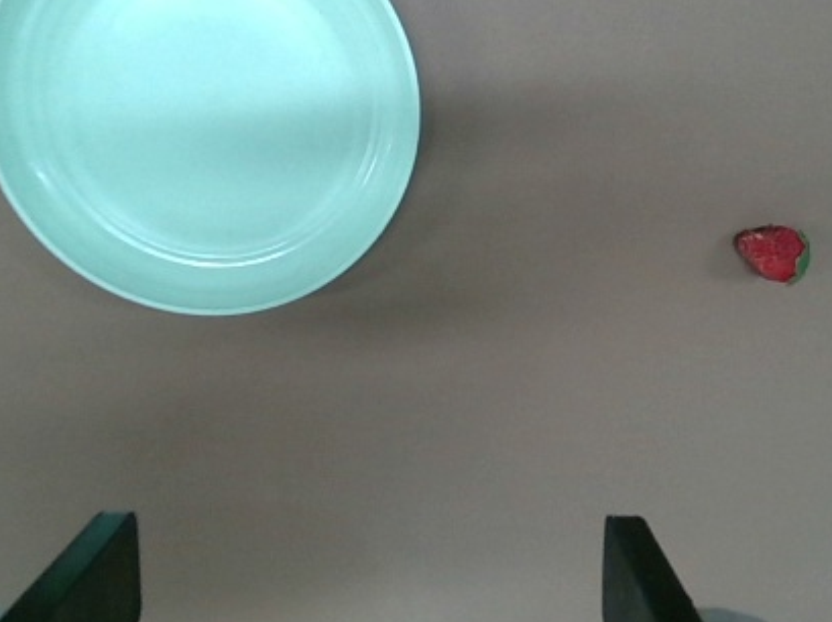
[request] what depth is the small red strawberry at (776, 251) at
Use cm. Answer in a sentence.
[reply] In this image, the depth of the small red strawberry at (776, 251) is roughly 42 cm.
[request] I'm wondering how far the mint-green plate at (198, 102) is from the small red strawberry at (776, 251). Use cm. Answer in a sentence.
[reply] The distance from the small red strawberry at (776, 251) to the mint-green plate at (198, 102) is 31 cm.
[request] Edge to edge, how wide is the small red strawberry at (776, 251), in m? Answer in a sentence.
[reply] Width-wise, the small red strawberry at (776, 251) comes in at 0.04 m.
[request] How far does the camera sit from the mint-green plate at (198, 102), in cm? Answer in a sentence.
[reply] The distance from the camera to the mint-green plate at (198, 102) is 38 cm.
